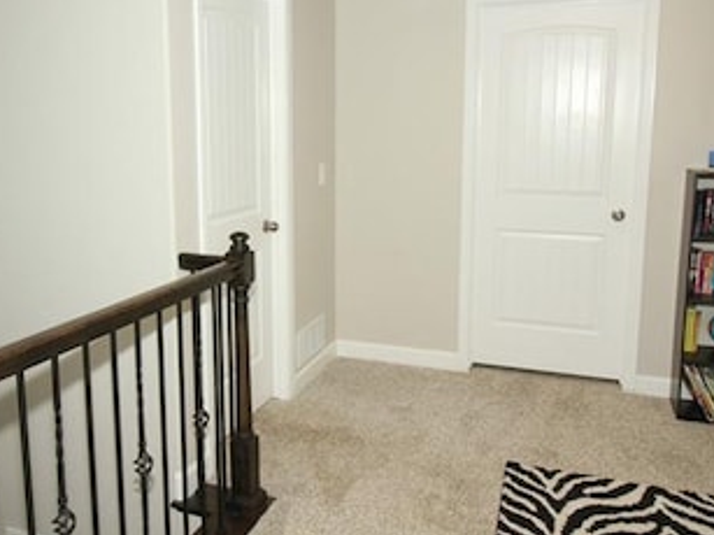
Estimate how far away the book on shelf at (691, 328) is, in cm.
338.1
